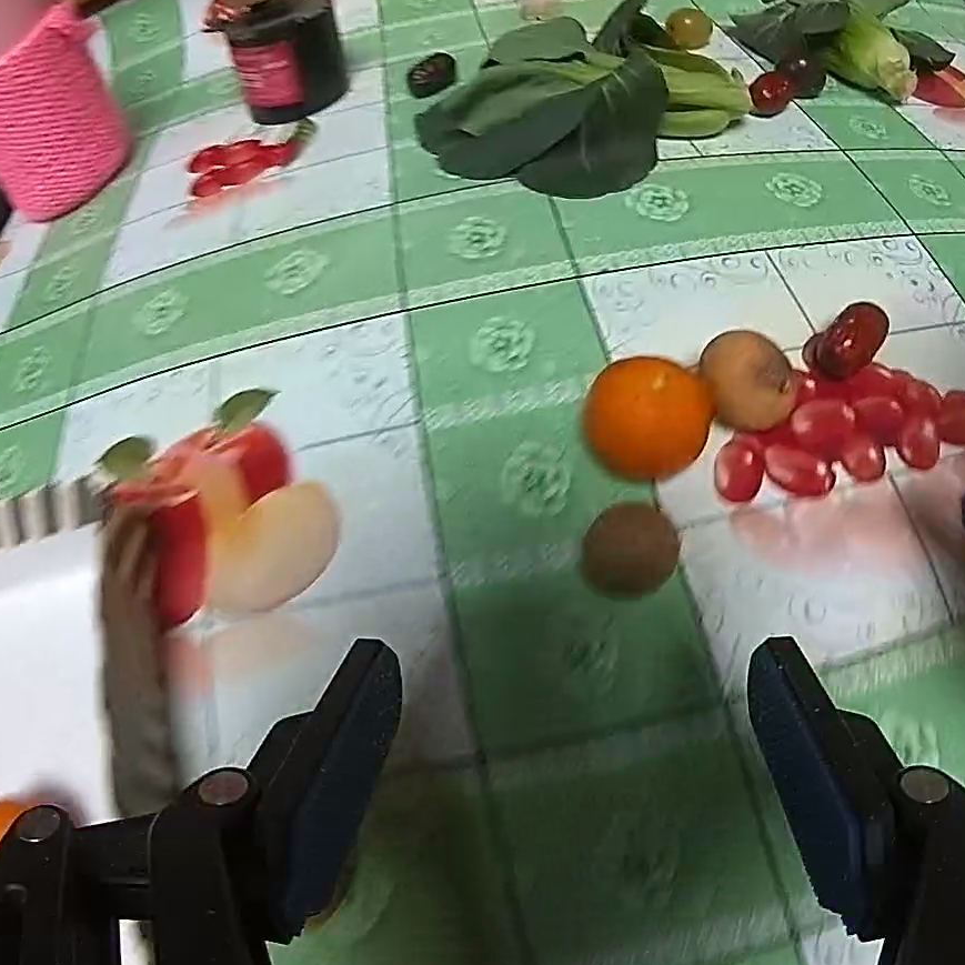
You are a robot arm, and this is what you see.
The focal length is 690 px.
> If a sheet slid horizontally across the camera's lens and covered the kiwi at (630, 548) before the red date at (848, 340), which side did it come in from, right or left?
left
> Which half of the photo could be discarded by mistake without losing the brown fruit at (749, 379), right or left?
left
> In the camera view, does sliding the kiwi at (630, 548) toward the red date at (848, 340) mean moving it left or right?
right
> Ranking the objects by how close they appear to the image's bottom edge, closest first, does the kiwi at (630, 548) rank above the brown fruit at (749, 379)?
yes
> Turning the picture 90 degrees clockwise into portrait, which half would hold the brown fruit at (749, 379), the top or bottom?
bottom
